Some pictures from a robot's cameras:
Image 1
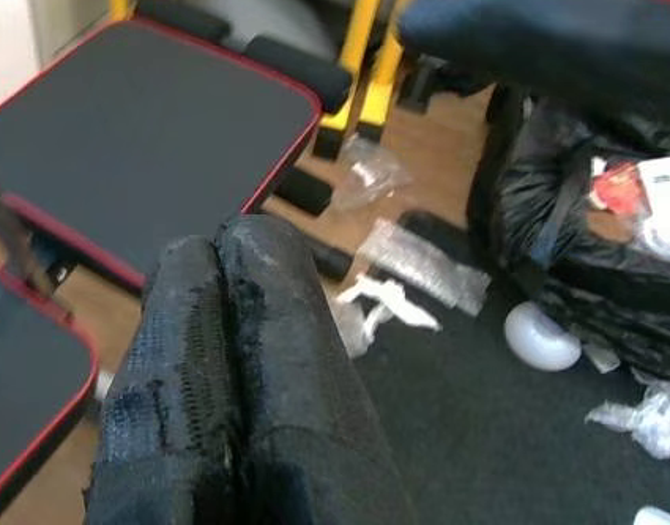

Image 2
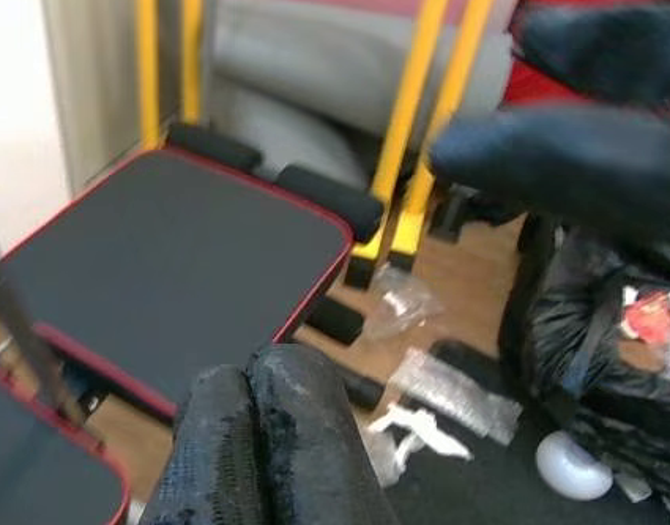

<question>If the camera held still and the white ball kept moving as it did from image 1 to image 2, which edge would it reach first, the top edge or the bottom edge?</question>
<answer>the bottom edge</answer>
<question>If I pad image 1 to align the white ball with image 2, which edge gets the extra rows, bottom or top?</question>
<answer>top</answer>
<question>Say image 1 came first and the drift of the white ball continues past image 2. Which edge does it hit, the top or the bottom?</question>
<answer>the bottom</answer>
